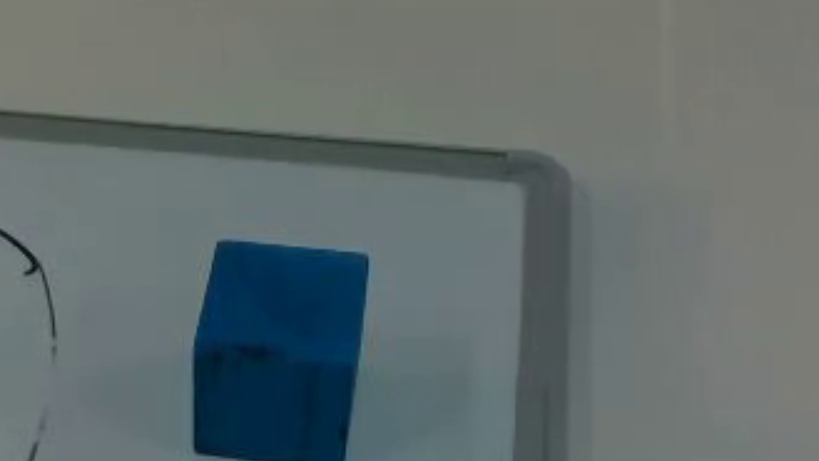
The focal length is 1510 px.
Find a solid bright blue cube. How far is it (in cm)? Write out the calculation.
Pixel: (282, 307)
Opposite edges: (195, 345), (358, 363)
Size in the image = √((358 − 195)² + (363 − 345)²) = 164 px
Real size ≈ 4.9 cm
Depth = focal length × real size ÷ size in the image = 1510 × 4.9 ÷ 164 = 45.1 cm
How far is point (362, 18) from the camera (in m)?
0.664
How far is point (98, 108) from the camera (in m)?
0.623
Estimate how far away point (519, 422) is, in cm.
50.3
